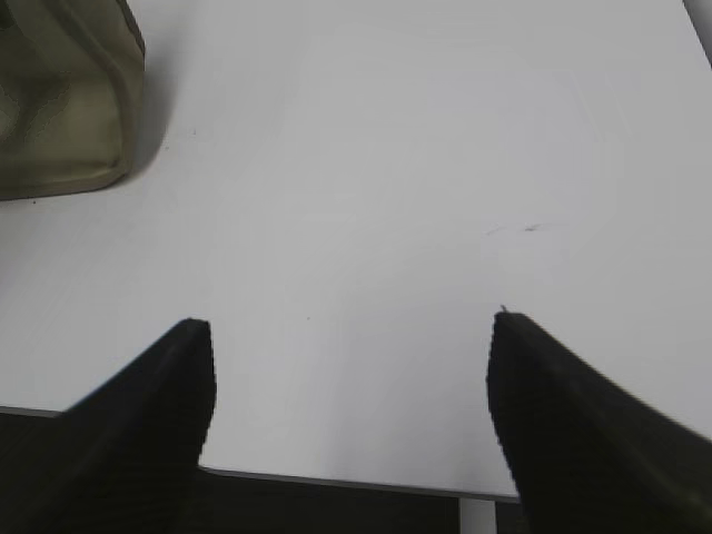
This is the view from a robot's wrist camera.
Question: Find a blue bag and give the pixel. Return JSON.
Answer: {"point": null}

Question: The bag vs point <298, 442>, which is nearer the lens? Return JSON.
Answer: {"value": "point <298, 442>"}

